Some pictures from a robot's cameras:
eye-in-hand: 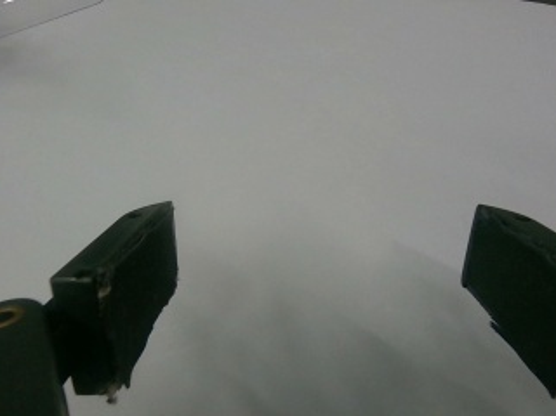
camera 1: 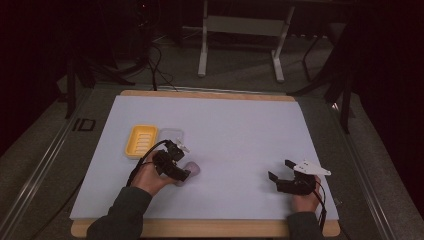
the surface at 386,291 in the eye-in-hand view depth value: 140 mm
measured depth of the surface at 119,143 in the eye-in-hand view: 200 mm
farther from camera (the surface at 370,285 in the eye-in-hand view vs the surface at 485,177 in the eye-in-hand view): The surface at 485,177 in the eye-in-hand view
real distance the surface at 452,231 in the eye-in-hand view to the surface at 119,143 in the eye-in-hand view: 169 mm
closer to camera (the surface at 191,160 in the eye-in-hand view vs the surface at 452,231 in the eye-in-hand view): The surface at 452,231 in the eye-in-hand view
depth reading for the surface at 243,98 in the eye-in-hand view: 230 mm
